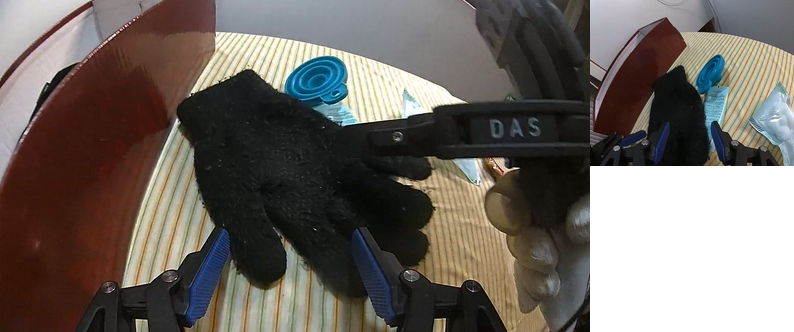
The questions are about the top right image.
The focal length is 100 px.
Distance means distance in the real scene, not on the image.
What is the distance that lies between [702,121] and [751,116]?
0.230ft

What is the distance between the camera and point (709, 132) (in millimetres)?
120

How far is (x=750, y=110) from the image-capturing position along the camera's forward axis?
0.122 meters

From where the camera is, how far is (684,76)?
18.2 centimetres

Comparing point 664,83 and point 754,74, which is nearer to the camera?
point 754,74

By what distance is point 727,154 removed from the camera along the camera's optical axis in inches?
2.36

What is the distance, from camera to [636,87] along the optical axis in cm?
19.1

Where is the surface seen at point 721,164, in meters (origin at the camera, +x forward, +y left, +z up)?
(0.099, -0.041, -0.108)

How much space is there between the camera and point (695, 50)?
0.237 meters

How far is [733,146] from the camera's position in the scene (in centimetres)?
6.4

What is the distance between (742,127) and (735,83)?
2.72 inches

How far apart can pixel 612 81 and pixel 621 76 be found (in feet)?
0.065

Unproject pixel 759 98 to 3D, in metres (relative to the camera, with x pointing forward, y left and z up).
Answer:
(0.124, -0.099, -0.019)

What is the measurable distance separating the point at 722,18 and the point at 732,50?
0.482 m

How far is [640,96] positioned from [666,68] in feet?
0.294

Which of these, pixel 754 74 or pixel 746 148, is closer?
pixel 746 148

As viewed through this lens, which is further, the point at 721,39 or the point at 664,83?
the point at 721,39

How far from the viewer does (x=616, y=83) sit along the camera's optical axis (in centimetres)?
15.4

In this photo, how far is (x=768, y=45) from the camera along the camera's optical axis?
0.158 meters

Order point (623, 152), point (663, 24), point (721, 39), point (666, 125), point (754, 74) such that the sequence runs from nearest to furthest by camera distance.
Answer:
point (623, 152) < point (666, 125) < point (754, 74) < point (663, 24) < point (721, 39)

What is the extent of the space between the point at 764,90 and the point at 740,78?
45 mm

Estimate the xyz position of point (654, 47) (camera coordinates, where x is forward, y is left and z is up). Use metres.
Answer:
(0.196, 0.079, 0.077)

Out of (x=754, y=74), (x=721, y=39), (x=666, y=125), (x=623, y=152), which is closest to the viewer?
(x=623, y=152)
